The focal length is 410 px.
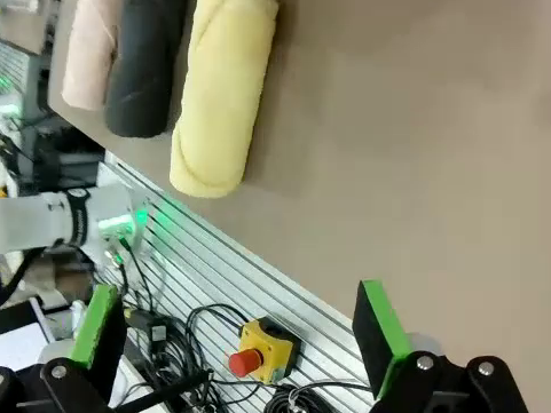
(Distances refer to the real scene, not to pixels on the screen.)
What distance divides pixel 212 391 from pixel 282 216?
1.743ft

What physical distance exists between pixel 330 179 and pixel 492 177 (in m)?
0.148

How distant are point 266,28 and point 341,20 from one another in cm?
7.2

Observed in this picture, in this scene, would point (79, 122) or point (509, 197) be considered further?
point (79, 122)

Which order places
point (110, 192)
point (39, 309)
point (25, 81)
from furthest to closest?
point (25, 81) > point (39, 309) > point (110, 192)

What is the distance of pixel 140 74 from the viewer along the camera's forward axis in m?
0.469

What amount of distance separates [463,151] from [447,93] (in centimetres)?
4.6

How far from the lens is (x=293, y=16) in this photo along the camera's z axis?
0.378 meters

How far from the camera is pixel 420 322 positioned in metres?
0.333

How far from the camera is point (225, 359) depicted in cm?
74.6

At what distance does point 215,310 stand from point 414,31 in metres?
0.582

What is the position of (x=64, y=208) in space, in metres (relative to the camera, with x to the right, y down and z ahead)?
(-0.433, 0.008, 0.779)

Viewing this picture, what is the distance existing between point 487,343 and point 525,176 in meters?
0.135

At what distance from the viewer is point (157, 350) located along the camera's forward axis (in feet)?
2.878

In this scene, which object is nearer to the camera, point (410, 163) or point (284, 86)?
point (410, 163)

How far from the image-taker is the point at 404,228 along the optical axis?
0.335m

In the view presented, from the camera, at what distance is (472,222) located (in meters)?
0.296

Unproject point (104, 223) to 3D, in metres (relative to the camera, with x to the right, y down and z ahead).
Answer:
(-0.362, 0.039, 0.833)

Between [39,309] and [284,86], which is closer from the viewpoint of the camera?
[284,86]

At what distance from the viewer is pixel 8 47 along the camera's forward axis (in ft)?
6.177

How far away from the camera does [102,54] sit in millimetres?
578

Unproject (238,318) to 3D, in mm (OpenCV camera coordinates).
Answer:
(-63, 198, 710)

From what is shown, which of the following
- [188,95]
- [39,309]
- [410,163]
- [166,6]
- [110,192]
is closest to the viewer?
[410,163]
